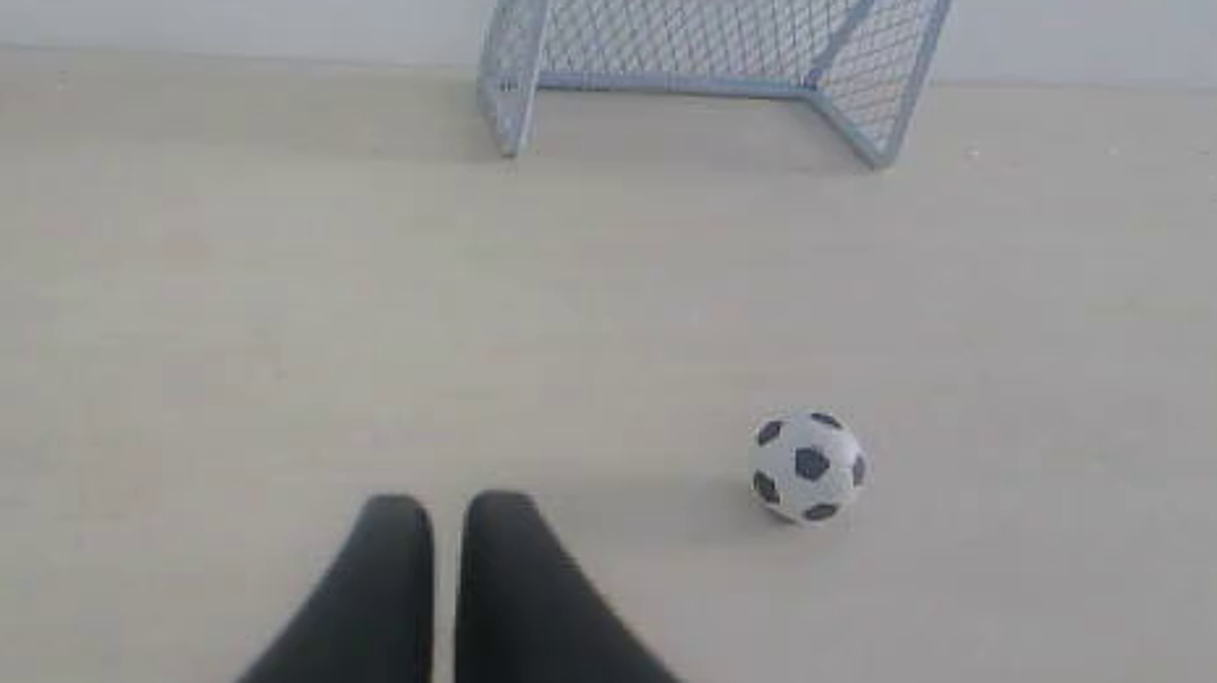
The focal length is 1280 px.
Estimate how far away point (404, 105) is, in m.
0.655
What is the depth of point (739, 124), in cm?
68.0
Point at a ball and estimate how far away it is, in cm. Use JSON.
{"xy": [807, 456], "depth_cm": 39.7}
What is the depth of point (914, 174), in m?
0.653
